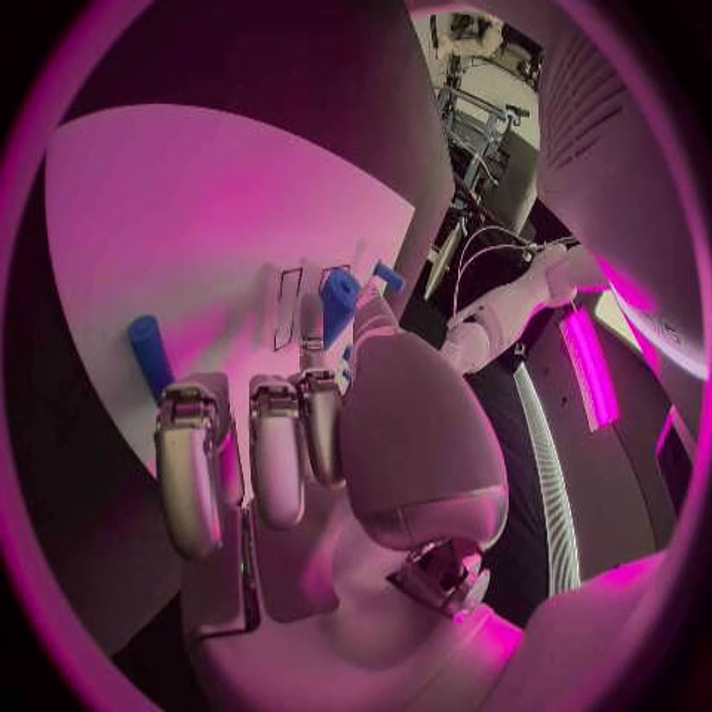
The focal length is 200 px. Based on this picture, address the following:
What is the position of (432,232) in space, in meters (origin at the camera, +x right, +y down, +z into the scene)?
(0.235, -0.282, 0.504)

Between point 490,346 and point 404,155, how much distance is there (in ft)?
1.130

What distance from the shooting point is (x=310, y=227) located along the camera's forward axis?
13.3 centimetres

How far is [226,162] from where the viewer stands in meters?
0.064

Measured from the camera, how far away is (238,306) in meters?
0.113

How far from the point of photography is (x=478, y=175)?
0.966 m

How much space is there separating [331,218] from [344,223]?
0.81 inches

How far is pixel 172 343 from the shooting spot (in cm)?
8.2

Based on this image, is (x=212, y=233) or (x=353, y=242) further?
(x=353, y=242)

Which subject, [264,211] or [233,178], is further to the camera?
[264,211]

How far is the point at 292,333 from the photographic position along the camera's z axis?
159 mm

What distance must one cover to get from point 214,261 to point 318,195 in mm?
79

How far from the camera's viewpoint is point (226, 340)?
11.6cm

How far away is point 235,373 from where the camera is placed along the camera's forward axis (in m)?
0.136

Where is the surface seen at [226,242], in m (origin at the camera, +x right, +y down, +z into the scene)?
(-0.065, -0.047, 0.086)

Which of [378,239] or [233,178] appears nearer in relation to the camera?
[233,178]

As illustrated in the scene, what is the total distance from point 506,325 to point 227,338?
483mm

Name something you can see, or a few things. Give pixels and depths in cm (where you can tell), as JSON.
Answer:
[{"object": "board", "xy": [193, 223], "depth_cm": 6.6}, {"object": "cylinder", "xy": [143, 355]}]
